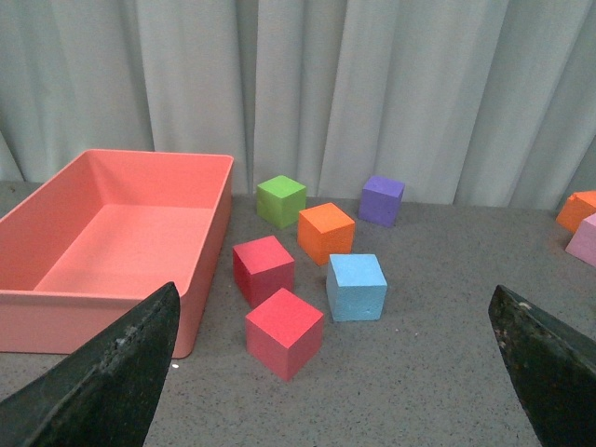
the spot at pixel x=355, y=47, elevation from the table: 0.274 meters
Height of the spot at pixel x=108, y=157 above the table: 0.093 meters
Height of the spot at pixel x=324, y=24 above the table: 0.300 meters
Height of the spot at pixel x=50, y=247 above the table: 0.026 meters
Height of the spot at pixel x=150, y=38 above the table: 0.266 meters
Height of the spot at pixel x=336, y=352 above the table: 0.000 meters
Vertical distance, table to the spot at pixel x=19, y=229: 0.078 meters
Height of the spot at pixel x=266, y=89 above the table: 0.202 meters
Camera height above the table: 0.346 meters
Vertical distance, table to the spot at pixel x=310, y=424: 0.000 meters
